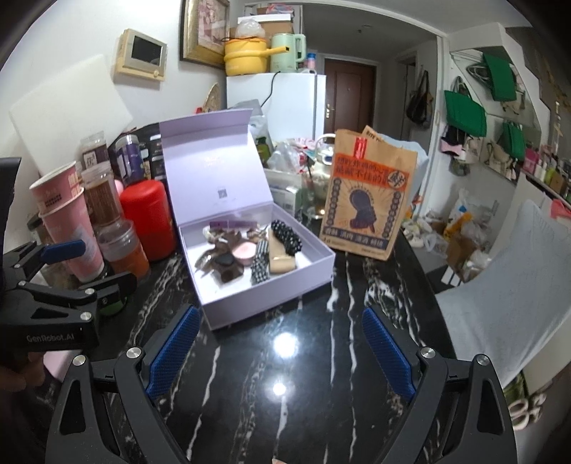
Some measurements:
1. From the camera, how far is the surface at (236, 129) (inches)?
Approx. 19.4 inches
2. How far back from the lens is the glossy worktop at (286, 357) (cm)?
Approx. 26.7 centimeters
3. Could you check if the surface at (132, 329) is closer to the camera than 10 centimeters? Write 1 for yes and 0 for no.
0
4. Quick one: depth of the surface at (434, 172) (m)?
Approx. 1.587 meters
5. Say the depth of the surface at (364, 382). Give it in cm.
Approx. 23.0 centimeters
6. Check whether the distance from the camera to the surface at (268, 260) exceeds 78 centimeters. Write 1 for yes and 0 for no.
0
